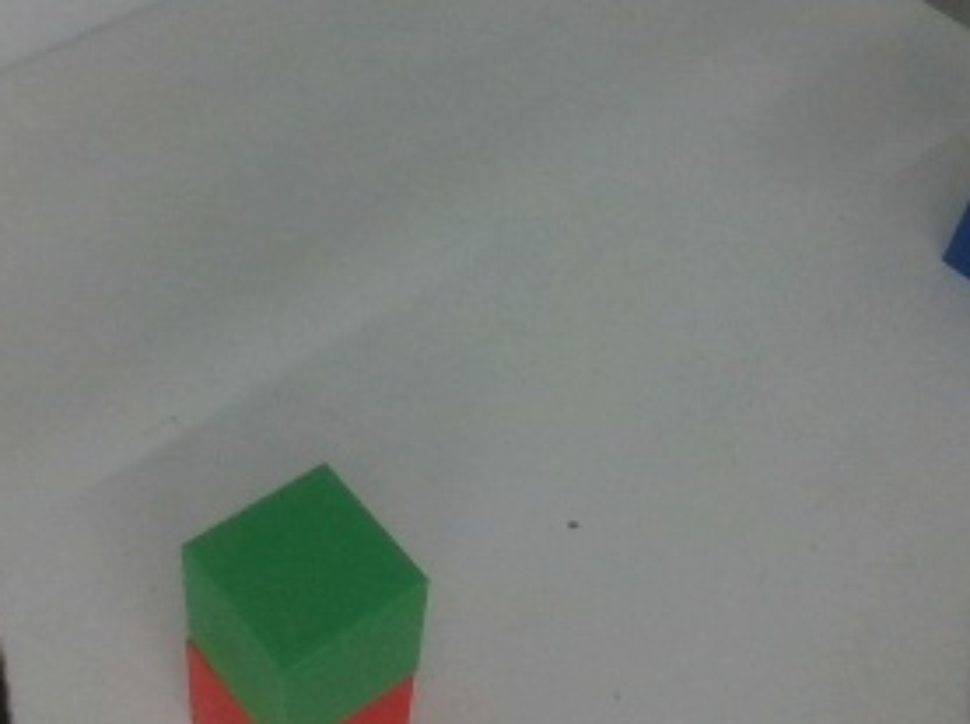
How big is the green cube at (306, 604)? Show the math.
Actual size ≈ 6.5 cm
Endpoints: (242, 512), (370, 696)
Apparent size = √((370 - 242)² + (696 - 512)²) = 224 px
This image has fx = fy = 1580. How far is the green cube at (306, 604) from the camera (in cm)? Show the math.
Distance from the camera = focal length × actual size / apparent size = 1580 × 6.5 / 224 = 45.8 cm
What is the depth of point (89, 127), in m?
0.71
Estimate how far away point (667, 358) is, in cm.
63.2
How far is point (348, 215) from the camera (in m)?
0.68
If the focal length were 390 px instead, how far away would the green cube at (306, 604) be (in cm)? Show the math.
Distance from the camera = focal length × actual size / apparent size = 390 × 6.5 / 224 = 11.3 cm
